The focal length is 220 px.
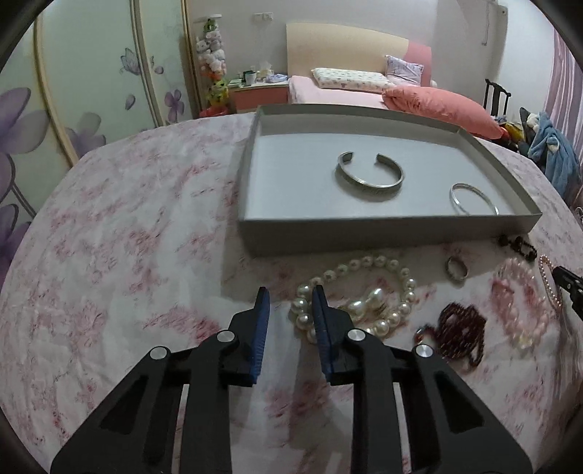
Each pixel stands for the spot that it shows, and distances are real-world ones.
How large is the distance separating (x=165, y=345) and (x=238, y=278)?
0.208ft

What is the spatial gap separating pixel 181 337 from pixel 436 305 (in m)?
0.159

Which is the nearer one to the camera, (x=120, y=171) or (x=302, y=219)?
(x=302, y=219)

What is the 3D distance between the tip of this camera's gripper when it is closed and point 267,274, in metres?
0.020

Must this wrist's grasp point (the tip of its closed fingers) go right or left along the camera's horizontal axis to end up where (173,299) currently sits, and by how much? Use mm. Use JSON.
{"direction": "left", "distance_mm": 74}

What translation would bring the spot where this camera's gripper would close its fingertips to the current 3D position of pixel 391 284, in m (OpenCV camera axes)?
(0.065, -0.004, 0.001)

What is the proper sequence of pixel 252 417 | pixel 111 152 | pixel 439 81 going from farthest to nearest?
pixel 439 81
pixel 111 152
pixel 252 417

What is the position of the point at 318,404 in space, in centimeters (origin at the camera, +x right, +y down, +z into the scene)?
(1.4, 8.4, 8.8)

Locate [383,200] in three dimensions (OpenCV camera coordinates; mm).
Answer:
(78, -31, 179)

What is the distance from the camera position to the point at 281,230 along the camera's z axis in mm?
125

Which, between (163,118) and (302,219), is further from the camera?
(163,118)

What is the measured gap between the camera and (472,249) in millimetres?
146

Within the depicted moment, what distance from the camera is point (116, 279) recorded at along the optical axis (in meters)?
0.132

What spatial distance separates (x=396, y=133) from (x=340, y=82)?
4.971ft

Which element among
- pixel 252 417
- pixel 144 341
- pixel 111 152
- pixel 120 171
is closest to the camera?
pixel 252 417

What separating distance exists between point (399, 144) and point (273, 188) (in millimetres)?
184

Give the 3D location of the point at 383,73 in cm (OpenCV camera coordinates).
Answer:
(87.8, -155.5, 158.8)

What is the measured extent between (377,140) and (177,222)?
0.248 meters

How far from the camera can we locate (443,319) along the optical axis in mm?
108

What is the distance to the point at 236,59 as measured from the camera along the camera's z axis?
4.997 ft

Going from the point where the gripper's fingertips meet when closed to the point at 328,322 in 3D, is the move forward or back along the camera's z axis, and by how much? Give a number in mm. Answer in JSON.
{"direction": "back", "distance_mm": 43}

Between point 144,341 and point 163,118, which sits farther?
point 163,118

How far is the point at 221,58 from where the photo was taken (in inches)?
54.64

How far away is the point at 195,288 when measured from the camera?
0.131 m

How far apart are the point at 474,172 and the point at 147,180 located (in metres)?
0.418

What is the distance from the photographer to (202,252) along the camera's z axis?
0.149m

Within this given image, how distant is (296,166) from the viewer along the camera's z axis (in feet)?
0.692
